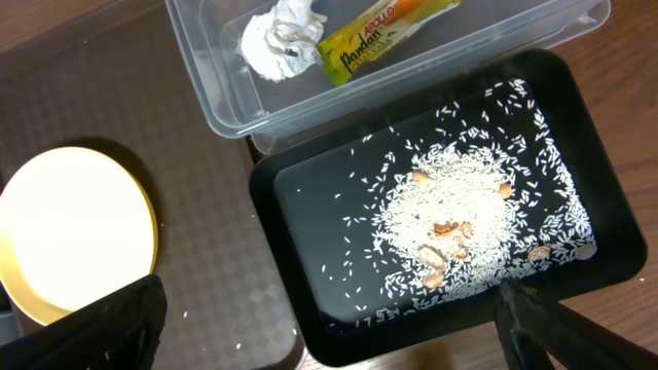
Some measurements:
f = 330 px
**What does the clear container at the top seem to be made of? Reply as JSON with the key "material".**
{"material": "plastic"}

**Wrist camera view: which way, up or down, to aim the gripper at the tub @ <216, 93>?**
Up

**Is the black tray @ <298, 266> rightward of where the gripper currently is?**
No

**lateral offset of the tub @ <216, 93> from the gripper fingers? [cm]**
Left 7.9 cm

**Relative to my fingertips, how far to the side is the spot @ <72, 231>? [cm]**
Left 27.3 cm

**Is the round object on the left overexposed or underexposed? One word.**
Overexposed

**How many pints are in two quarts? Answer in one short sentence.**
There are four pints in two quarts.

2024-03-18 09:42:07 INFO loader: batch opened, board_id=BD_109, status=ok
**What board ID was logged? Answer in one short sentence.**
The logged board ID is BD_109.

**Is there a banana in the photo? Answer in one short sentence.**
No, there is no banana in the photo.

